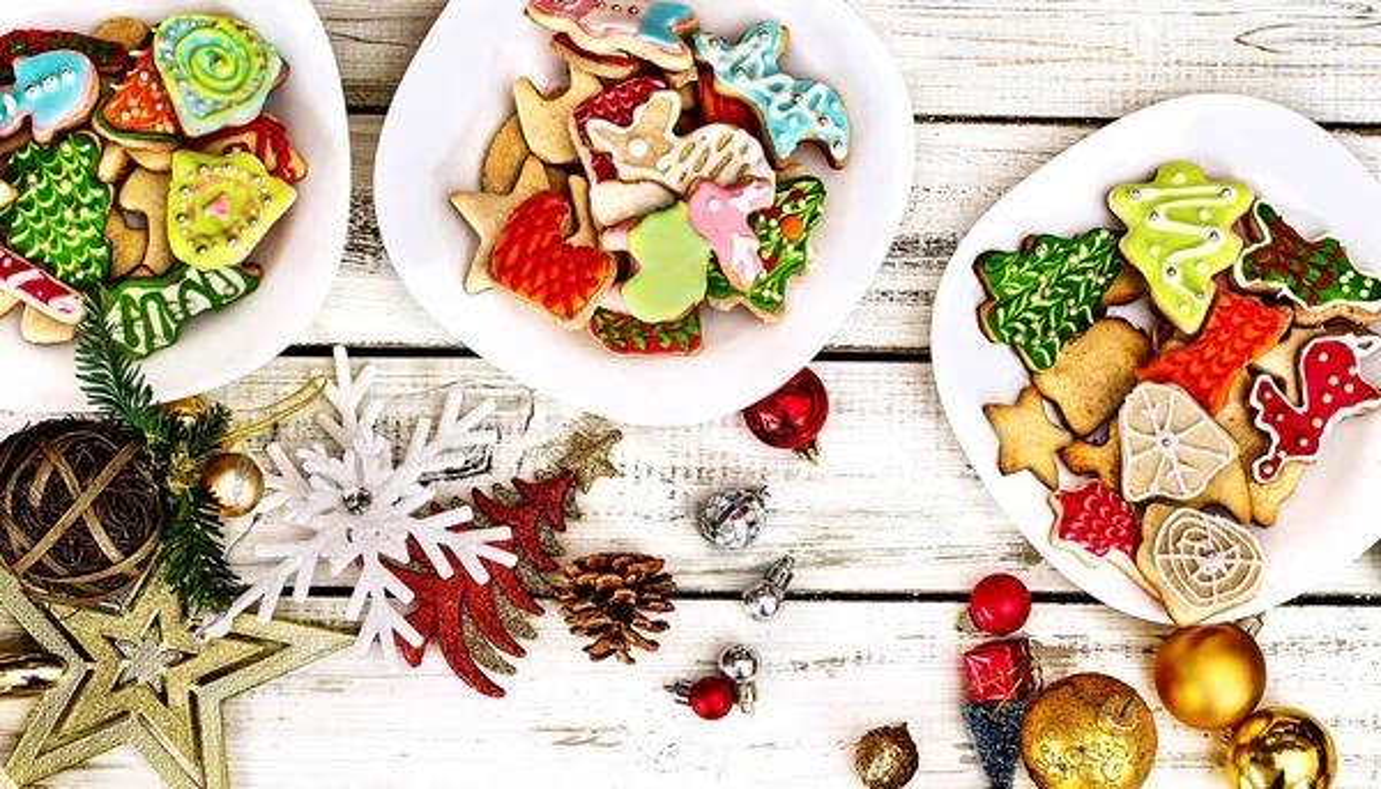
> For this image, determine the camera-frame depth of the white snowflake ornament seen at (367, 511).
Roughly 36.4 inches
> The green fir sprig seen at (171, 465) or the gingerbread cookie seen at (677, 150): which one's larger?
The green fir sprig
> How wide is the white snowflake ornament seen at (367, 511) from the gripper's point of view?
Roughly 6.1 inches
